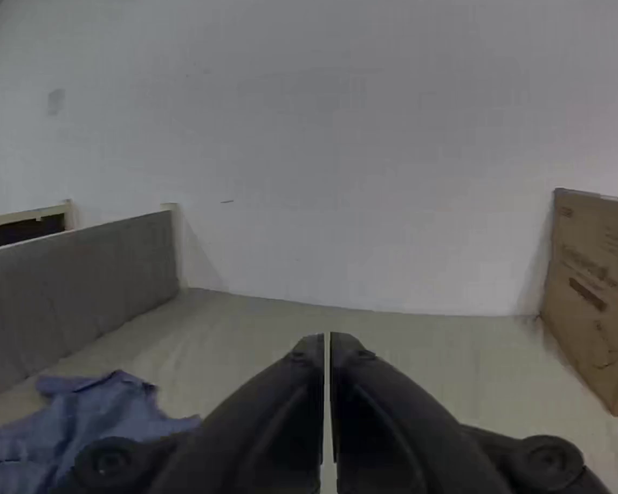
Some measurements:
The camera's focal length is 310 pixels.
* **range to the spot at (217,211):** 48.5 in.
* **true distance the spot at (457,299) to the spot at (217,211):** 39.8 in.
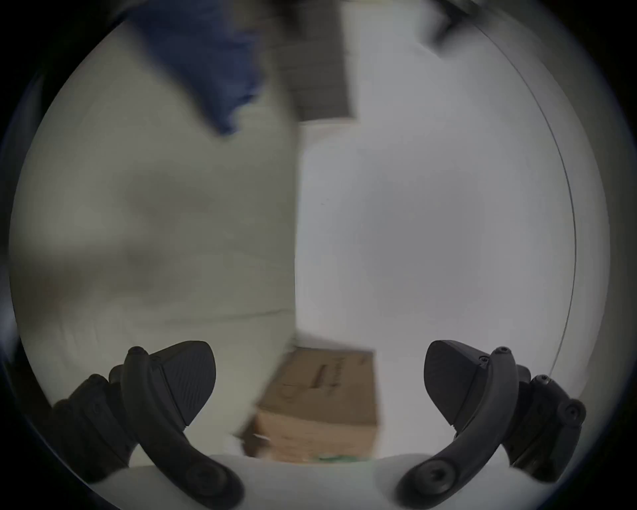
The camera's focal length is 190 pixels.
* **range to the spot at (184,207):** 13.3 in.
* **true distance the spot at (365,273) to the spot at (184,207):** 37.2 in.
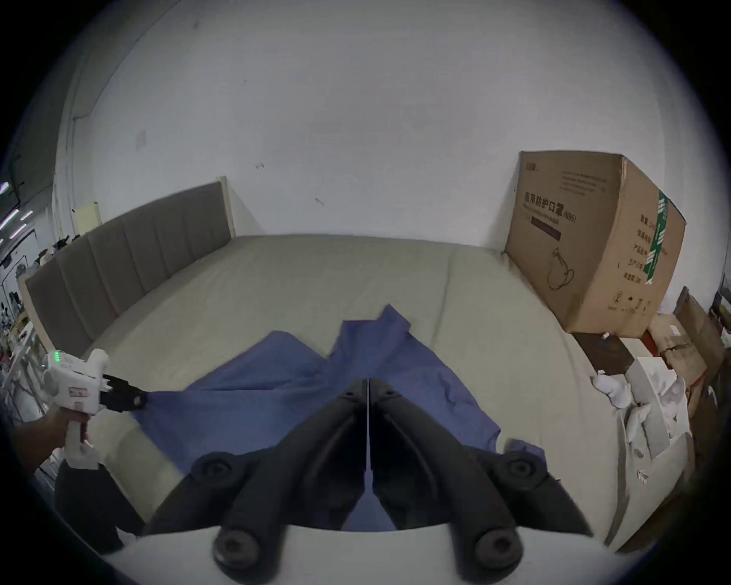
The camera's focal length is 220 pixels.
* **range to the spot at (343,106):** 28.3 in.
* **true distance the spot at (205,224) to the spot at (526,443):** 55.3 in.
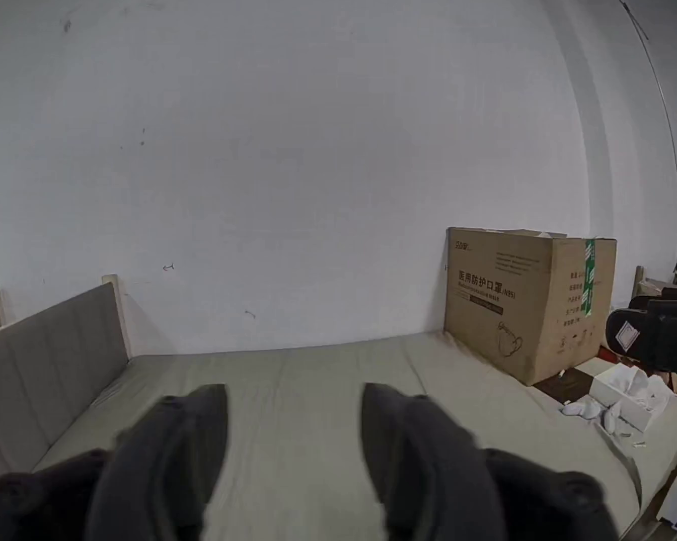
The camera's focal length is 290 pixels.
* **range to the spot at (466,360):** 41.5 in.
* **true distance the spot at (344,81) to the spot at (369,112):** 7.1 in.
